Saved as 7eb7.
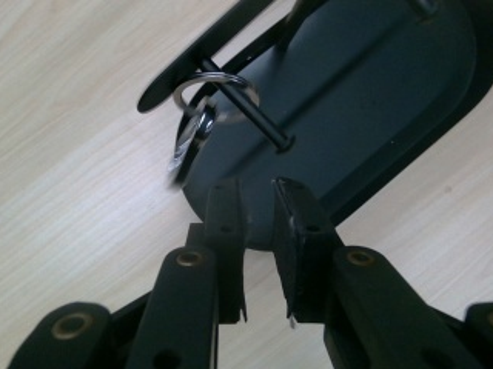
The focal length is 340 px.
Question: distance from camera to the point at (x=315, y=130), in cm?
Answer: 29.2 cm

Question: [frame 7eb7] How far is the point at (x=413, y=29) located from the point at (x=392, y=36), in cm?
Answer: 2.0 cm

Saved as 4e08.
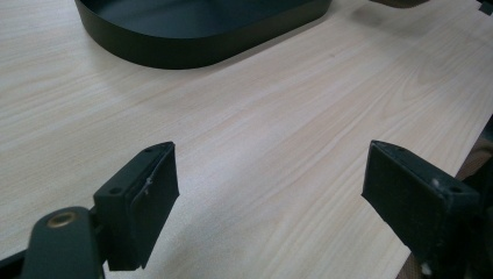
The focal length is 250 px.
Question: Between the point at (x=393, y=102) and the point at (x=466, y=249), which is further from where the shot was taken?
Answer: The point at (x=393, y=102)

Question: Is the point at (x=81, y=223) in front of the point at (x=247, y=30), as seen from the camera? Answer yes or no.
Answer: Yes

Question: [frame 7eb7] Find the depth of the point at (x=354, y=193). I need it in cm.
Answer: 29.6 cm

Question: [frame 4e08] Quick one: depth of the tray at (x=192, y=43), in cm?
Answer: 18.7 cm

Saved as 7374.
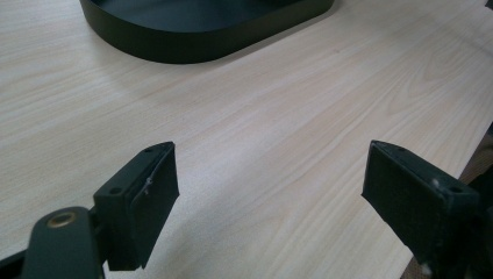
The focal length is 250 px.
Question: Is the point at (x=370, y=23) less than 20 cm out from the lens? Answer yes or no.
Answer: No

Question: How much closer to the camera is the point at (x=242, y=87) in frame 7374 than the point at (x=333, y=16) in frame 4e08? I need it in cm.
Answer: 10.3 cm

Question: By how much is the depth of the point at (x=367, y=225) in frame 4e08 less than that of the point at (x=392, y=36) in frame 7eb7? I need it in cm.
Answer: 13.4 cm

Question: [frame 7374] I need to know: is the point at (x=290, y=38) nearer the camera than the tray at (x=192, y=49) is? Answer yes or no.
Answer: No

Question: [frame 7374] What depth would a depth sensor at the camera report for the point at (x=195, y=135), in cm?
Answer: 16.9 cm

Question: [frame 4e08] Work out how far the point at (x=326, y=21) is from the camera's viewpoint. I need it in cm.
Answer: 29.2 cm

